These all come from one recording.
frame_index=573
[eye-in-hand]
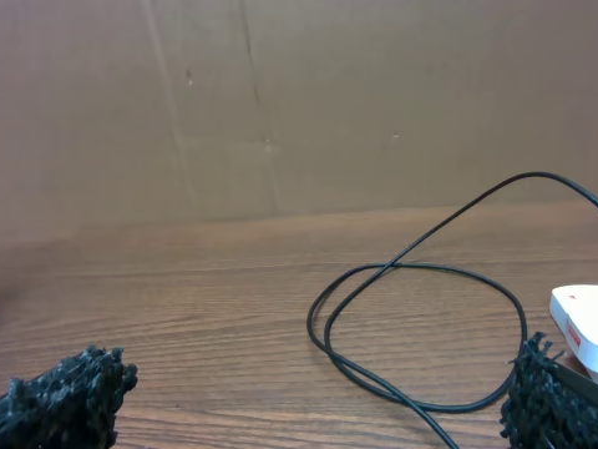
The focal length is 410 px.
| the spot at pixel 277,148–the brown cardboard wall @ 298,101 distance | 0.08 metres |
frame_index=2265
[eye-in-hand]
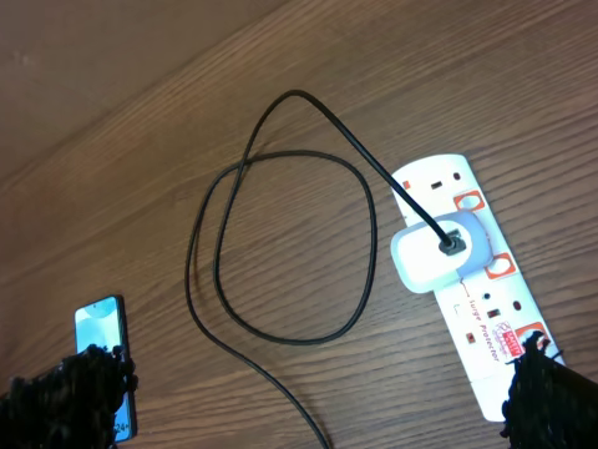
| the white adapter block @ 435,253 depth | 0.29 metres |
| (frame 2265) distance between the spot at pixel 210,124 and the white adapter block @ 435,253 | 0.31 metres |
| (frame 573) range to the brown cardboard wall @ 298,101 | 0.59 metres |
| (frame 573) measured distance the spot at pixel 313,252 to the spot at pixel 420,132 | 0.23 metres |
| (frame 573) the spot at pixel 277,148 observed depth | 0.62 metres |
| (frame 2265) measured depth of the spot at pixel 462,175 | 0.32 metres |
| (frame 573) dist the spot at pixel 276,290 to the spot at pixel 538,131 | 0.42 metres |
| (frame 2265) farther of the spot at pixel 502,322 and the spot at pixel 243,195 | the spot at pixel 243,195 |
